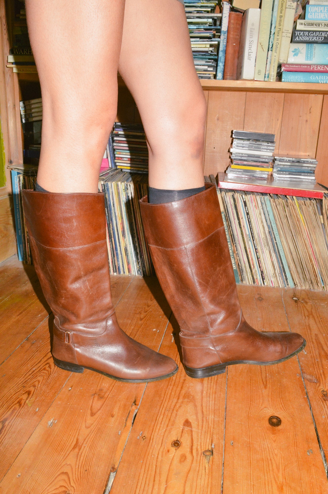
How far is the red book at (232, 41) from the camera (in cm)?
153.3
